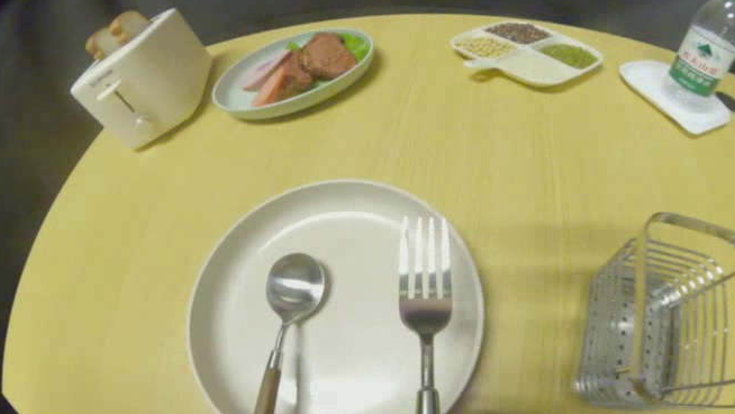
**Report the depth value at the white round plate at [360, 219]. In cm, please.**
29.2

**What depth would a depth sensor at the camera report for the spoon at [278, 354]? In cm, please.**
22.1

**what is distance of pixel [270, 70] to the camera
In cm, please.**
44.7

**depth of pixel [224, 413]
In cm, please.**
20.0

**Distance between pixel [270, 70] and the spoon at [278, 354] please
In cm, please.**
39.7

